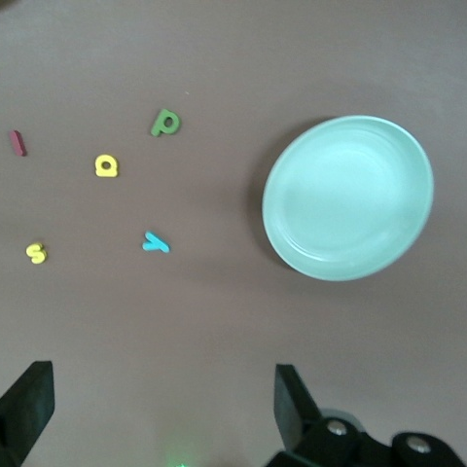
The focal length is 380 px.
Is the blue plate's width under 390 mm?
Answer:
Yes
Give the depth of the blue plate relative to the camera. In millimeters, please. Roughly is fine. Leave out the unit.
Answer:
457
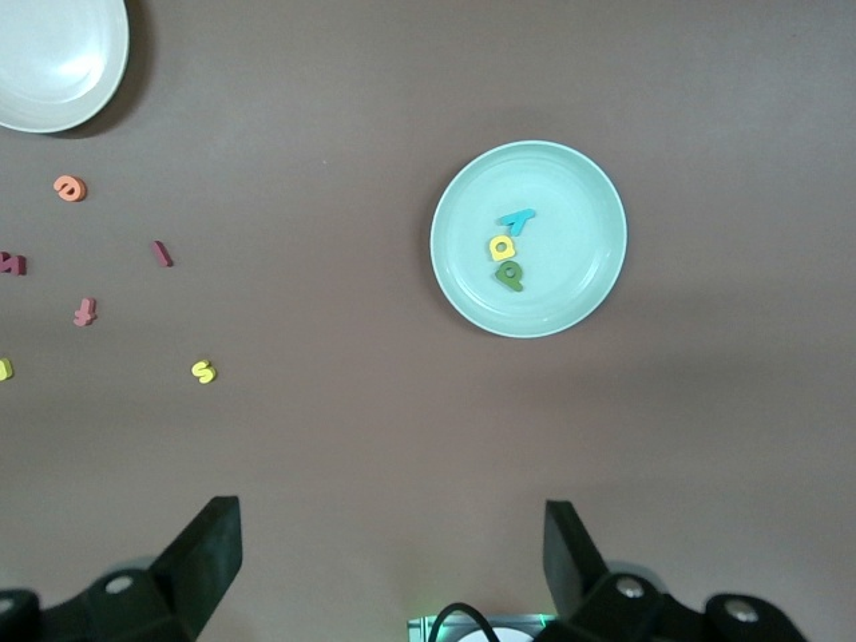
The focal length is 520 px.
Give the depth of the blue plate relative to the camera. In millimeters, please. Roughly is fine. Leave out the unit.
Answer:
549
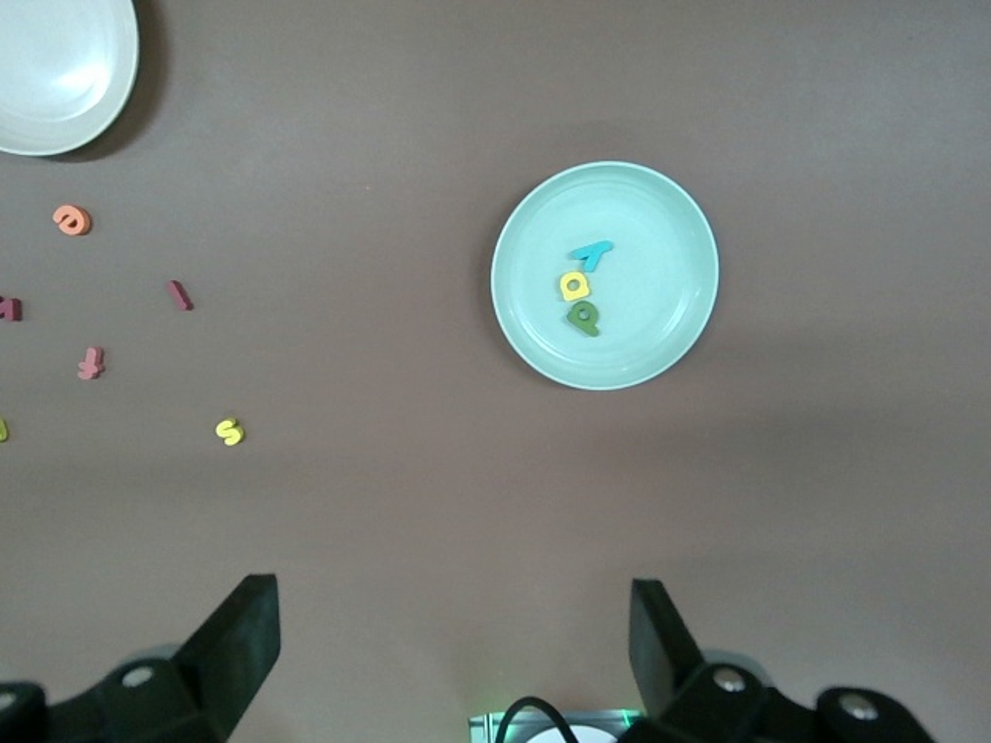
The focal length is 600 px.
Give the depth of the blue plate relative to the camera. In millimeters, please. Roughly is fine. Leave out the unit.
Answer:
543
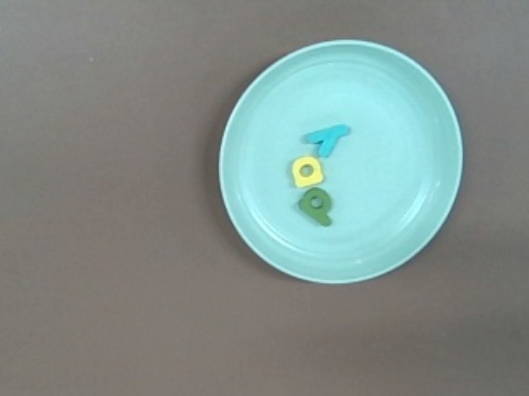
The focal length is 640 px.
Give the depth of the blue plate relative to the camera. In millimeters, please. Roughly is fine. Leave out the unit.
Answer:
558
